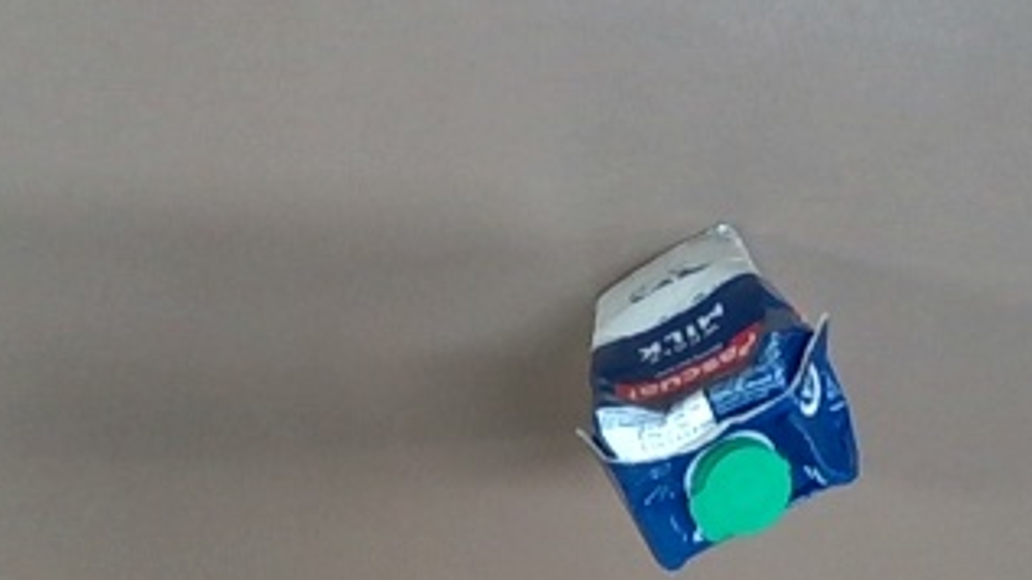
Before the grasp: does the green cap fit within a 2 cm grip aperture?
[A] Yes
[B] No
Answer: B
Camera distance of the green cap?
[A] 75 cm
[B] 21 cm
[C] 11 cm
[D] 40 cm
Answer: D
